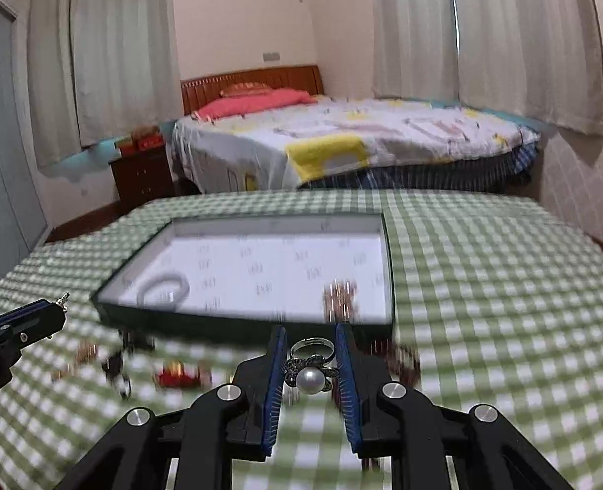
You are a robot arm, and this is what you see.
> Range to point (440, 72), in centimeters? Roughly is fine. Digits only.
151
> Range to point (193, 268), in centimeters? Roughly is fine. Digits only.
38
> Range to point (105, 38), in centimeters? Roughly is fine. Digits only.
161
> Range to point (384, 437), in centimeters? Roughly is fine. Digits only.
6
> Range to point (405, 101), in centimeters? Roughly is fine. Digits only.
190
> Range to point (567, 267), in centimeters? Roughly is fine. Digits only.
29
